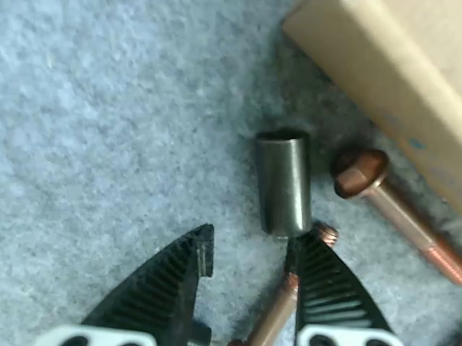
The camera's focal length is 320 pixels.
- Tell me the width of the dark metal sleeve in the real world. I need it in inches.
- Roughly 0.7 in.
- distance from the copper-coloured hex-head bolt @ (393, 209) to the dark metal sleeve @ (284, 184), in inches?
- Around 1.6 in.
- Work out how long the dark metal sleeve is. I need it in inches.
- 1.5 in.
